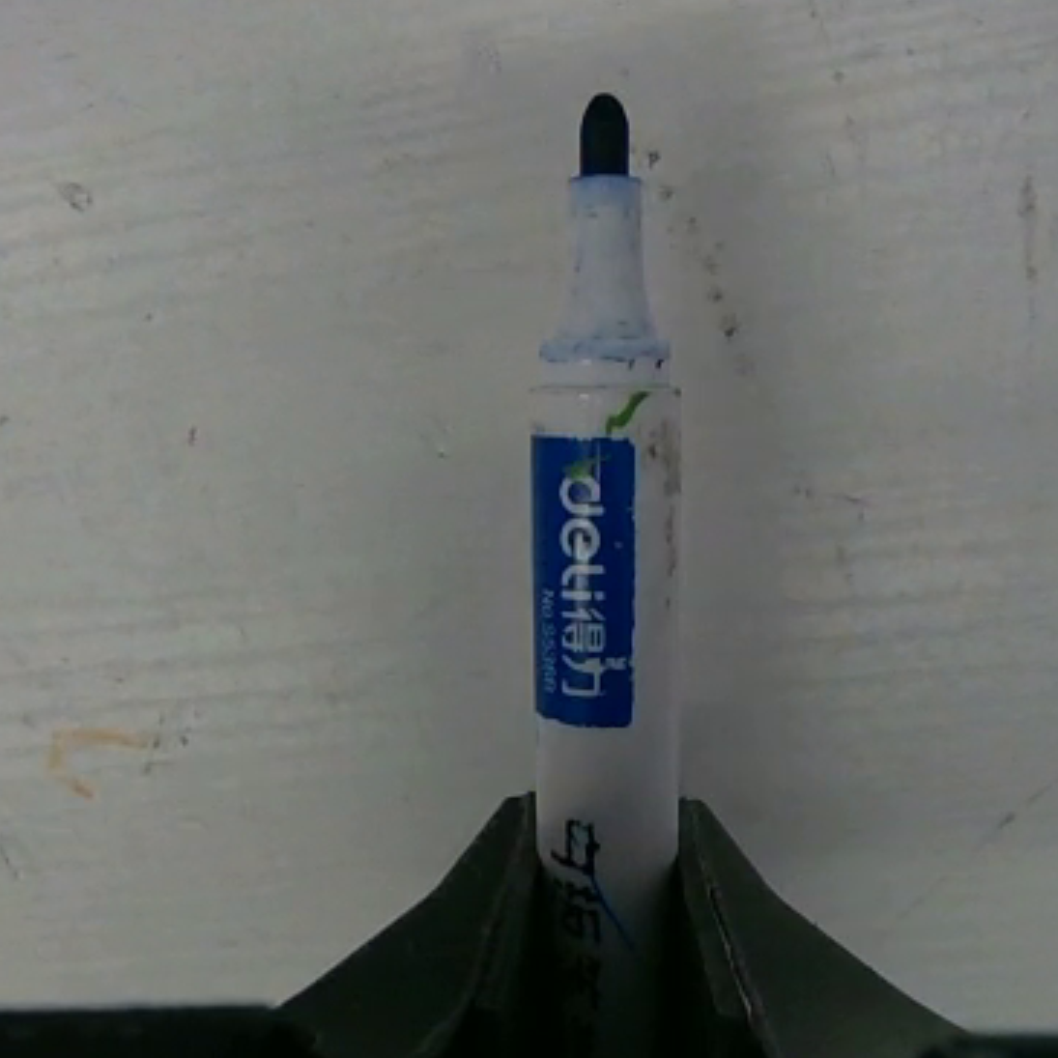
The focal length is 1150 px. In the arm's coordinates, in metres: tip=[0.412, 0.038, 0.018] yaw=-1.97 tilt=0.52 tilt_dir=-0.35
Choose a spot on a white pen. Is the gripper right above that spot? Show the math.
White pen: pixel (604, 407)
Where the gripper would land: (606, 766)
Gap right in the image ≈ 0.001 m
Gap up in the image ≈ 0.051 m
Image right, in the arm's axes = (cos(yaw), sin(yaw)) = (cos(-1.97), sin(-1.97)) = (-0.389, -0.921)
Image up, in the arm's axes = (-sin(yaw), cos(yaw)) = (0.921, -0.389)
Move = gap right × image right + gap up × image up = 0.001 × (-0.389, -0.921) + 0.051 × (0.921, -0.389) = (0.047, -0.021) m
Goal = tip + move = (0.412, 0.038) + (0.047, -0.021) = (0.459, 0.017) m
Distance to move = √(0.047² + (-0.021)²) = 0.051 m
Lined up (within 0.02 m)? 0.051 ≥ 0.02, so no
